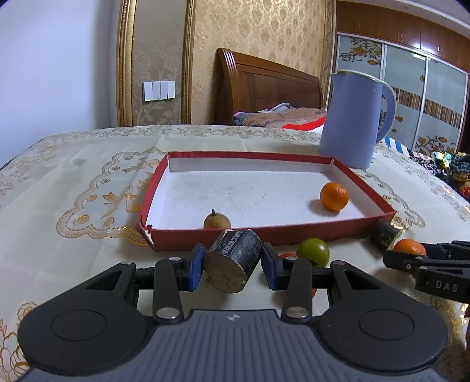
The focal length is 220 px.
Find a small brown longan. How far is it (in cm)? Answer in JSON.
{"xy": [216, 221], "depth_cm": 22.5}
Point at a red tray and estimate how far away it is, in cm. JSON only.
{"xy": [206, 235], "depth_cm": 20.0}
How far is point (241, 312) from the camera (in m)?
0.061
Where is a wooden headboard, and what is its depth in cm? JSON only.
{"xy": [264, 85], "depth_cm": 146.1}
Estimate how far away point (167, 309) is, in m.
0.062
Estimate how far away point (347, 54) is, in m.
2.766
